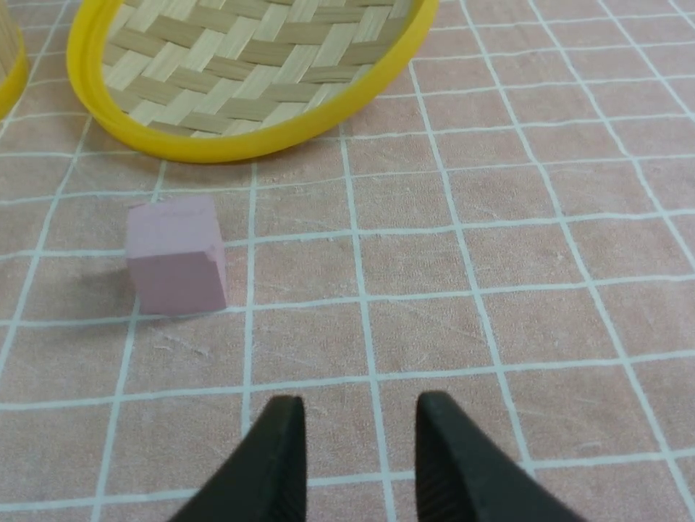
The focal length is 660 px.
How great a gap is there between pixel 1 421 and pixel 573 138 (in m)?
0.30

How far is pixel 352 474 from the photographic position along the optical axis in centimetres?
22.2

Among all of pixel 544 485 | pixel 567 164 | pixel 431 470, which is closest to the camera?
pixel 431 470

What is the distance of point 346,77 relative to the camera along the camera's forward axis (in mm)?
352

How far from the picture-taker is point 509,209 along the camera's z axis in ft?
1.03

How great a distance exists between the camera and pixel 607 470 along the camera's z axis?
220 mm

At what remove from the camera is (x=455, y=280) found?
0.929 ft

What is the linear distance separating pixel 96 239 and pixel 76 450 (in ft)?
0.37

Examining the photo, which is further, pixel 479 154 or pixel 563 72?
pixel 563 72

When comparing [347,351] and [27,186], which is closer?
[347,351]

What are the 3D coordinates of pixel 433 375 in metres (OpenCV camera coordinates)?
(0.032, 0.044, 0.249)

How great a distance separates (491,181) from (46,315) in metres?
0.21

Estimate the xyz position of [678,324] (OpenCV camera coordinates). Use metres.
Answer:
(0.130, 0.025, 0.263)

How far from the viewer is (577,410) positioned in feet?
0.78

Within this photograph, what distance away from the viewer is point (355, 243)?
302 millimetres

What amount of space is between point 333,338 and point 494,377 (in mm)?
64

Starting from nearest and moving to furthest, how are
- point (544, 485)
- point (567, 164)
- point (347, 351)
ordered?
point (544, 485)
point (347, 351)
point (567, 164)

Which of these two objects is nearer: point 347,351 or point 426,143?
point 347,351

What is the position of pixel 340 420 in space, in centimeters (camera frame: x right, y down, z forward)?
(-0.3, 5.8, 23.7)

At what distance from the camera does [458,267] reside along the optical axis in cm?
28.9

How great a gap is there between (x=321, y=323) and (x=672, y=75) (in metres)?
0.27

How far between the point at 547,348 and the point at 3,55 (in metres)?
0.35

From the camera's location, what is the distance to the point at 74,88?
381 mm
